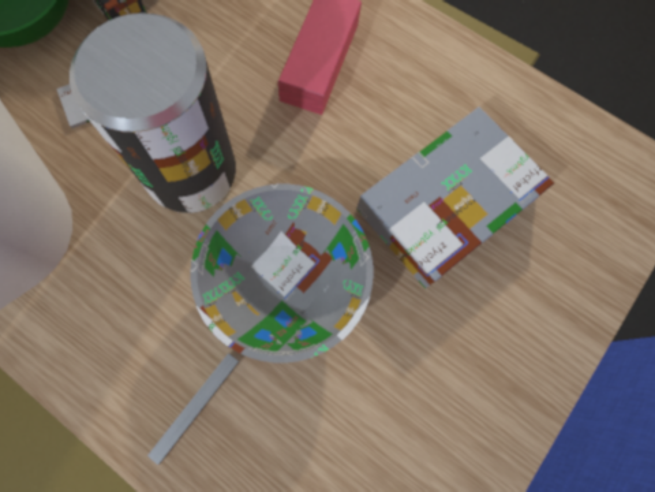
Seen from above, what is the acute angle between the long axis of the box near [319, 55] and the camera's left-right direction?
Approximately 71°
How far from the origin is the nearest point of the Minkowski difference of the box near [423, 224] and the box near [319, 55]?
Approximately 7cm
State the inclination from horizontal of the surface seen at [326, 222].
Approximately 55°
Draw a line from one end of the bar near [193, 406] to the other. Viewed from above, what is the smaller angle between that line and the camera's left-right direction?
Approximately 53°
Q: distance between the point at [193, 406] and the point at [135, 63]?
Approximately 20cm
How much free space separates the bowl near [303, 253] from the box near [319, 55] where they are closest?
Approximately 8cm
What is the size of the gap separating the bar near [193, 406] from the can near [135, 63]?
Approximately 10cm
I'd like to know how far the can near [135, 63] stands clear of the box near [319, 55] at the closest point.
Approximately 5cm
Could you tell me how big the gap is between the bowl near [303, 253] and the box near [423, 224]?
Approximately 2cm
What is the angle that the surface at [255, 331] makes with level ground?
Approximately 50°
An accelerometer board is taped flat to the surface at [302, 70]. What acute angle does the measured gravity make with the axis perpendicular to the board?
Approximately 0°
